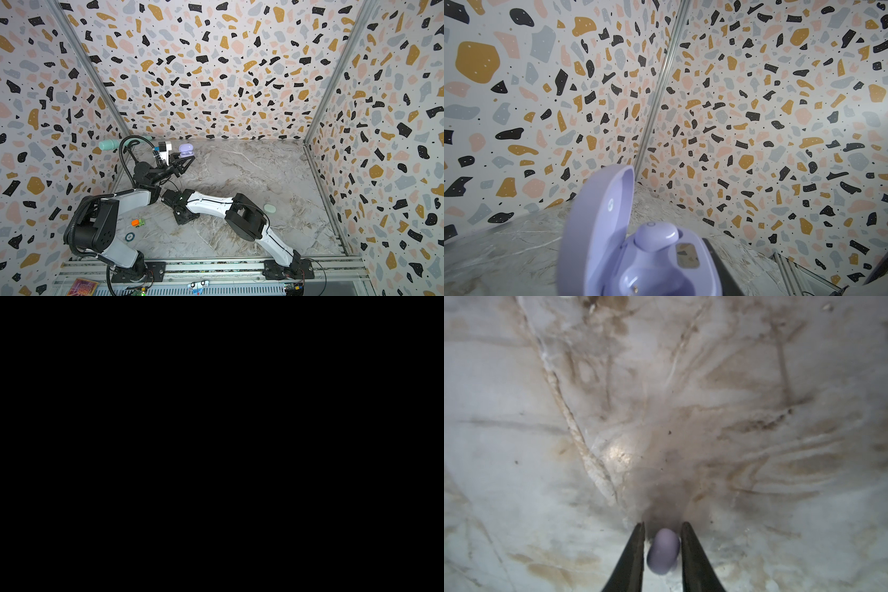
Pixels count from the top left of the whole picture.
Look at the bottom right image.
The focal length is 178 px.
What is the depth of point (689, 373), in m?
0.077
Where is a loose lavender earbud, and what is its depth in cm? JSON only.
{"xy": [663, 550], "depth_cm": 8.6}
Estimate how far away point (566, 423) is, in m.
0.087
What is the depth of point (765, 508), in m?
0.090
